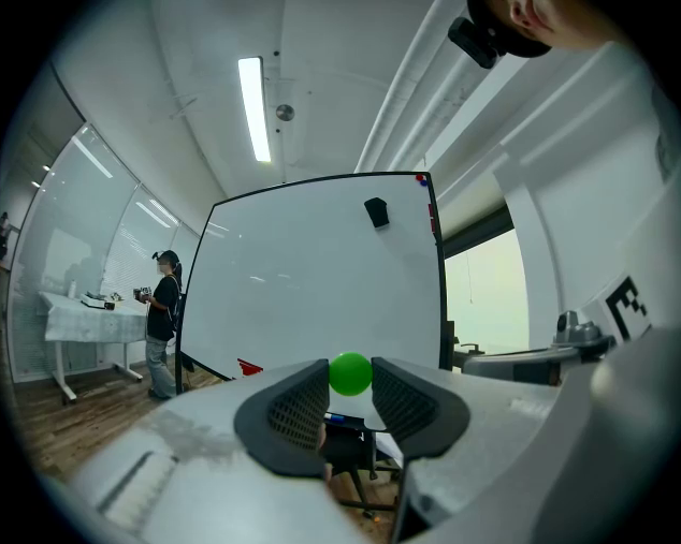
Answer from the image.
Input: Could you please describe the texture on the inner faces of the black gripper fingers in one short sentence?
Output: They have a grid-like texture of many small, closely spaced cells.
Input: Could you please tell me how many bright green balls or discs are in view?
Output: Just one
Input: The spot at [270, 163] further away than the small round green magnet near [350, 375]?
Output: Yes
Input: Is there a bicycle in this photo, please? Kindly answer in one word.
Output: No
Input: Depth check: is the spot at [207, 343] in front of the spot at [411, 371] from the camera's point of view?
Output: No
